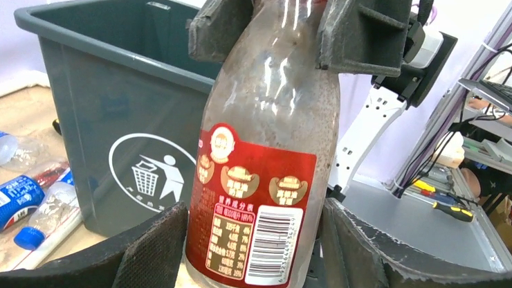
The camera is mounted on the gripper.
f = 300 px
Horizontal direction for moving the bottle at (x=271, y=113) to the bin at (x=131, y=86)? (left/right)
left

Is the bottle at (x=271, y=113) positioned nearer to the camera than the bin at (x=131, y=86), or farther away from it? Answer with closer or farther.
closer

